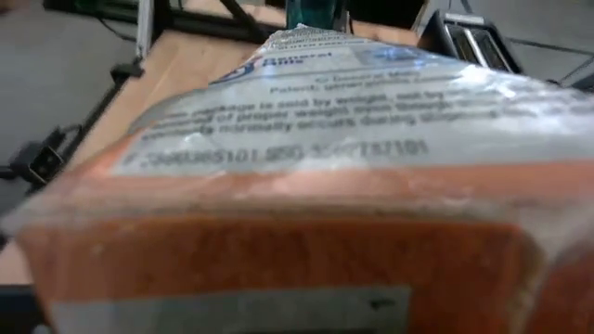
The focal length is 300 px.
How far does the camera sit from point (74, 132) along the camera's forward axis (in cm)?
49.4

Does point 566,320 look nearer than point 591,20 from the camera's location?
Yes

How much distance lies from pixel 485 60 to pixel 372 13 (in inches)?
48.29

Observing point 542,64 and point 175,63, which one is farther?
point 542,64

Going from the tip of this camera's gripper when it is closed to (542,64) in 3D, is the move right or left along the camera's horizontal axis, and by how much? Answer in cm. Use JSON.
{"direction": "right", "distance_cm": 201.5}

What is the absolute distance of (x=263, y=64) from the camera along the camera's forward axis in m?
0.087

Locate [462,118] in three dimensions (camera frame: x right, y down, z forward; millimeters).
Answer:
(32, -10, 57)

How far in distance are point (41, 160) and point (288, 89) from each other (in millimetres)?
493

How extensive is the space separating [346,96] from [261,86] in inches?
0.83

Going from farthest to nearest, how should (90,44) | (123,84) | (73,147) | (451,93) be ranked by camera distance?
(90,44) → (123,84) → (73,147) → (451,93)

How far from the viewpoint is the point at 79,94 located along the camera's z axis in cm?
166.2

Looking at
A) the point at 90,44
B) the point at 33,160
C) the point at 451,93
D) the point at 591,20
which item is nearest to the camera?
the point at 451,93

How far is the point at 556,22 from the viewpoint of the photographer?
2889 millimetres

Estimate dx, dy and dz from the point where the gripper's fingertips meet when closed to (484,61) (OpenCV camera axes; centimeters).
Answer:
(29.6, -19.1, 37.0)

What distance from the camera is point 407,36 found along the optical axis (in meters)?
0.792

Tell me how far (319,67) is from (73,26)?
2.638m

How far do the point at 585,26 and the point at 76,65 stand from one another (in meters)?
4.340

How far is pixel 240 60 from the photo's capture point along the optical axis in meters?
0.664

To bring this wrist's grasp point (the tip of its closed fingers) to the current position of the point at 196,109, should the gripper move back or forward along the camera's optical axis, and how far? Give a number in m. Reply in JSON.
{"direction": "back", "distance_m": 0.042}

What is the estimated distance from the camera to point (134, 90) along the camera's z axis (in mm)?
575

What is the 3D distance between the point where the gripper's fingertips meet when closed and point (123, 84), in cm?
61.2

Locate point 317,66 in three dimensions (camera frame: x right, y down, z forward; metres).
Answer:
(0.006, -0.028, 0.082)

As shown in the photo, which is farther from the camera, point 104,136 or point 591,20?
point 591,20

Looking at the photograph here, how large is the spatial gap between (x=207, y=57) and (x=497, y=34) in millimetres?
567

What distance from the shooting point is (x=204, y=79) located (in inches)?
24.16

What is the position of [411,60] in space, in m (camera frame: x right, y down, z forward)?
(0.031, -0.029, 0.080)

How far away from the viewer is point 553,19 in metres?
2.936
